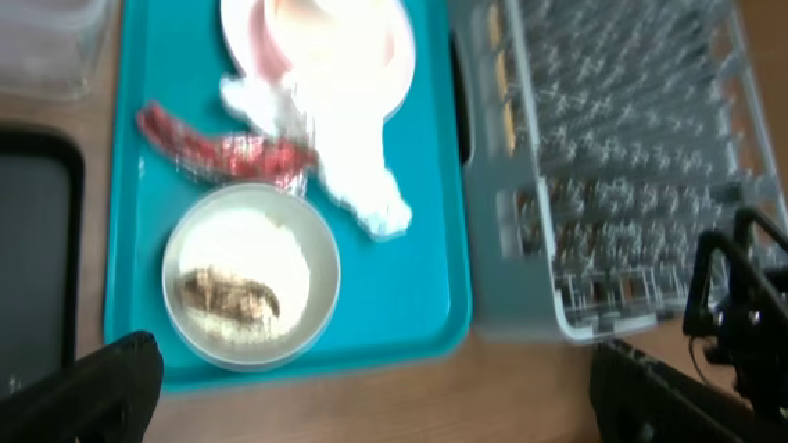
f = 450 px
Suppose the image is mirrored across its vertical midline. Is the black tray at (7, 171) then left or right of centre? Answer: right
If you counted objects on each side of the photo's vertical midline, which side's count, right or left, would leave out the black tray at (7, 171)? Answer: right
